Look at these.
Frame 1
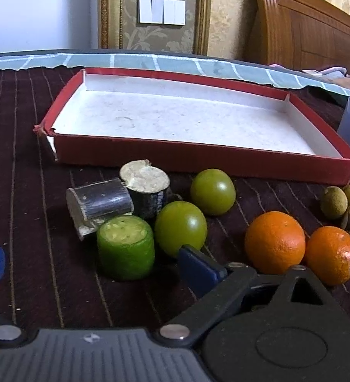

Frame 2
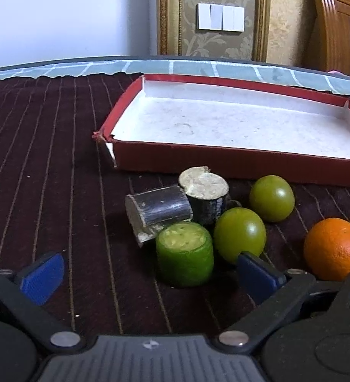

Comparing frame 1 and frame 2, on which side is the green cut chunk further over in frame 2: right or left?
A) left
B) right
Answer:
B) right
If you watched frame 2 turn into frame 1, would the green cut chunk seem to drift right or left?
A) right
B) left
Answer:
B) left
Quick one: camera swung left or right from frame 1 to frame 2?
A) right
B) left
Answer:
B) left
